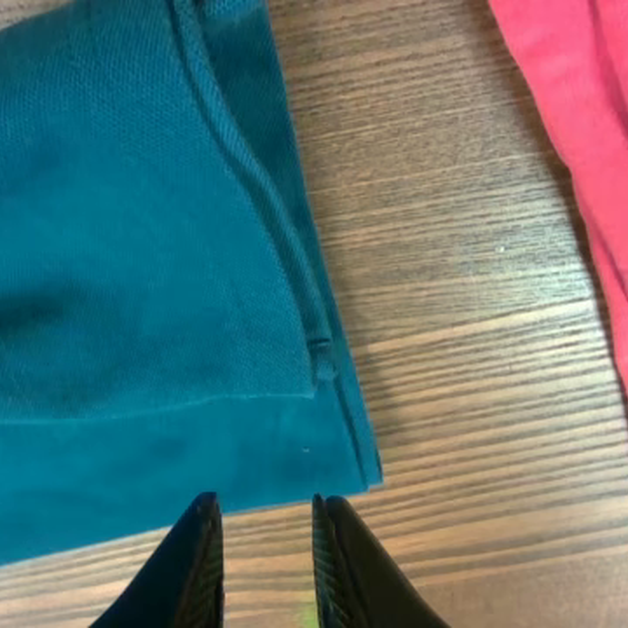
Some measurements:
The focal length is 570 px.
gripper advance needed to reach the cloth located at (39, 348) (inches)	3.3
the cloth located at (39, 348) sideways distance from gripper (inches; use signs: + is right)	-3.0
